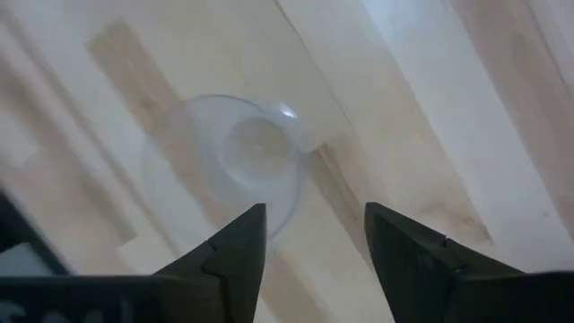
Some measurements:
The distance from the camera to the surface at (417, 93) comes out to 19 cm.
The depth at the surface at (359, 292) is 24 cm.
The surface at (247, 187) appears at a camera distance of 23 cm.
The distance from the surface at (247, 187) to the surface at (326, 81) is 10 cm.
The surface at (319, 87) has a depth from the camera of 20 cm.
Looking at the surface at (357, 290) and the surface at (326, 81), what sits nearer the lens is the surface at (326, 81).
